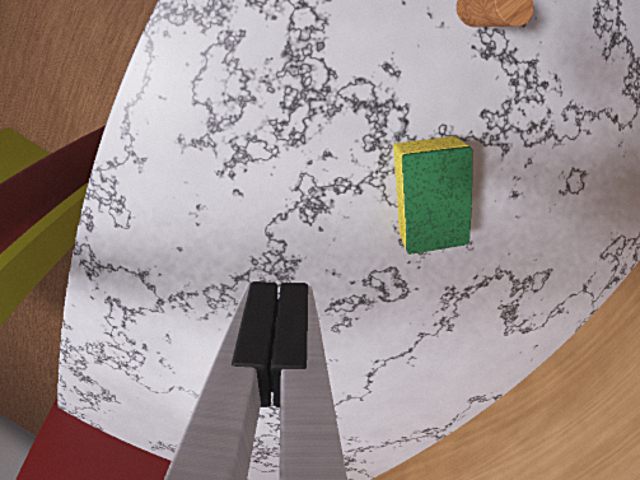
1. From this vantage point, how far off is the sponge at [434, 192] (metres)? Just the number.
0.295
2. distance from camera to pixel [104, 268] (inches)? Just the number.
15.0
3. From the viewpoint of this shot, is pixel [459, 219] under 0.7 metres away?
yes
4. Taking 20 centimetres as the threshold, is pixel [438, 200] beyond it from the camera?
yes
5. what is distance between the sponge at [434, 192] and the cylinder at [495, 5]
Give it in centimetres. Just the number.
16.1
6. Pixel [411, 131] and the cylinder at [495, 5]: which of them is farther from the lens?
pixel [411, 131]
